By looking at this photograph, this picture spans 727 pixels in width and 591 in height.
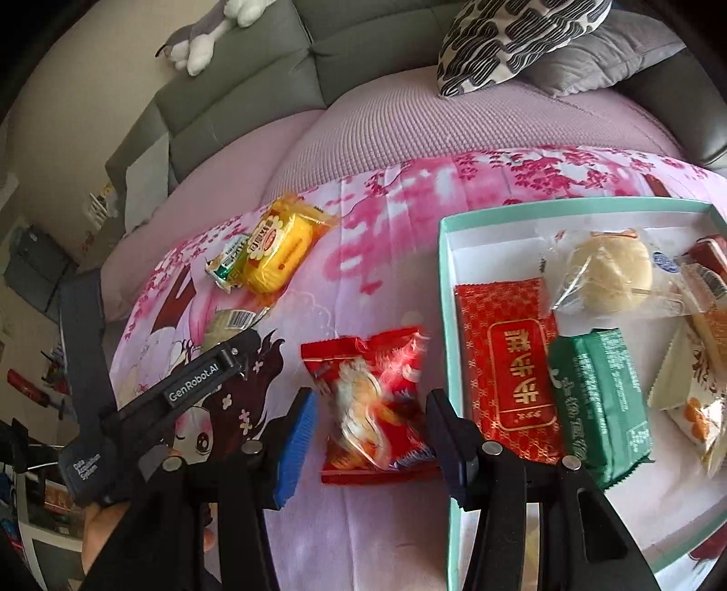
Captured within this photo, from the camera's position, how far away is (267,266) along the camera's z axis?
21.6cm

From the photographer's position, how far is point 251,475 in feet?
0.213

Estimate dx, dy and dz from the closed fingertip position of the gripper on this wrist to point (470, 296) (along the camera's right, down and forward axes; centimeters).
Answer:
(6.2, -5.1, 3.5)

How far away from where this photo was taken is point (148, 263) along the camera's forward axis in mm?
585

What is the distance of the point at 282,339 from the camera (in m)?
0.216

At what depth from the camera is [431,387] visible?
0.508 feet

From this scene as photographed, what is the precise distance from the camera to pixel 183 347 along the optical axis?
0.260 meters

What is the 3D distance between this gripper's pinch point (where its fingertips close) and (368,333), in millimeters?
66

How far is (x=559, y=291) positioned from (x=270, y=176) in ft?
1.802

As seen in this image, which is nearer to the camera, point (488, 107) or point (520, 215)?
point (520, 215)

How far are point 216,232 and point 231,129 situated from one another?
27.21 inches

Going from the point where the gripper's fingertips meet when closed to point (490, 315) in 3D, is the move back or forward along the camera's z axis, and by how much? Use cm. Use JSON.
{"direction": "forward", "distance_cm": 2.3}

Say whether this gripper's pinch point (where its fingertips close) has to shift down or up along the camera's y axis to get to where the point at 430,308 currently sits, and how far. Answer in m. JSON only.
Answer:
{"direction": "up", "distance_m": 0.045}

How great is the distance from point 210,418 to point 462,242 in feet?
0.827

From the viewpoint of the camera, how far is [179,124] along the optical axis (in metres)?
0.774

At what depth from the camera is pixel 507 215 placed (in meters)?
0.163

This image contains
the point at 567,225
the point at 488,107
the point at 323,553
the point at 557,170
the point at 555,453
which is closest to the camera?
the point at 555,453

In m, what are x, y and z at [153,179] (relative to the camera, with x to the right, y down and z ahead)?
(-0.945, -0.624, 0.841)

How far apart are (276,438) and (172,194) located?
3.844 feet

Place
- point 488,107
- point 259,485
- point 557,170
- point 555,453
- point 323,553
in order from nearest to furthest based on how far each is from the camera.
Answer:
point 259,485 → point 555,453 → point 323,553 → point 557,170 → point 488,107

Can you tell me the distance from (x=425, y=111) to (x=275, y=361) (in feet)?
1.246

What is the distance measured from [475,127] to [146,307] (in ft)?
1.819

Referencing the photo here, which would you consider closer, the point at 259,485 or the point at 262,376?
the point at 259,485

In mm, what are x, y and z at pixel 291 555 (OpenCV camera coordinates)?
(-50, 154, 130)

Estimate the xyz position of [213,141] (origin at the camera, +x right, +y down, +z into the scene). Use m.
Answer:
(-0.576, -0.670, 0.765)

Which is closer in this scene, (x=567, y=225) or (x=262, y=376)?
(x=567, y=225)

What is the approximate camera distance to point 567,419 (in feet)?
0.326
